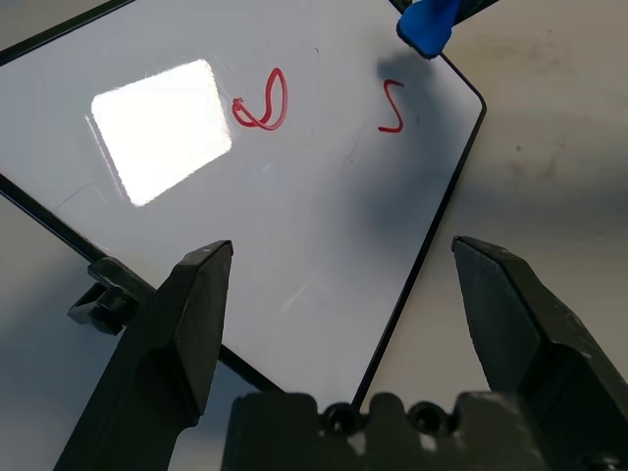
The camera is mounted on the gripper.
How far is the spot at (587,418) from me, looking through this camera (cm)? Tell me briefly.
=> Seen from the camera, the spot at (587,418) lies at a depth of 7.2 cm.
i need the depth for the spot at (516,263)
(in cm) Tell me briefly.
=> Measured from the camera, the spot at (516,263) is 9.8 cm away.
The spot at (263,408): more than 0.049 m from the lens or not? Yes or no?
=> yes
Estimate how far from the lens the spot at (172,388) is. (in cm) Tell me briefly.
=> From the lens, the spot at (172,388) is about 8.3 cm away.
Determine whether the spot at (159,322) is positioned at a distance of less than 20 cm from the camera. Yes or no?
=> yes
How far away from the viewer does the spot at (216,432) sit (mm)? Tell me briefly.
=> From the lens, the spot at (216,432) is about 176 mm away.
